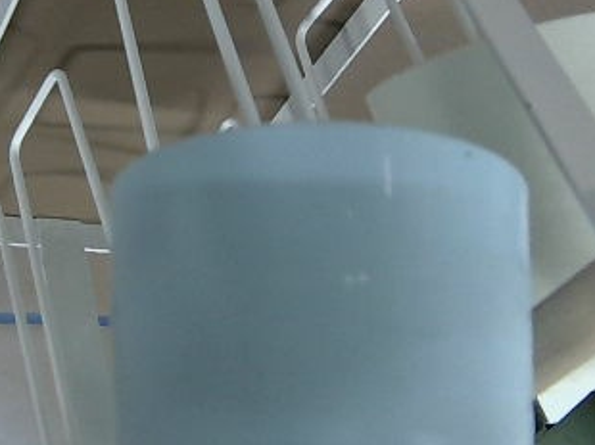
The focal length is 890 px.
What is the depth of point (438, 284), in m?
0.11
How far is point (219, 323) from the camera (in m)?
0.11
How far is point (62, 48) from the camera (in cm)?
31.2
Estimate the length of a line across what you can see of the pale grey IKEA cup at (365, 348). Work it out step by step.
Physical size ≈ 5.9 cm
Opposite edges: (116, 348), (530, 348)
Size in pixels = 530 - 116 = 414 px
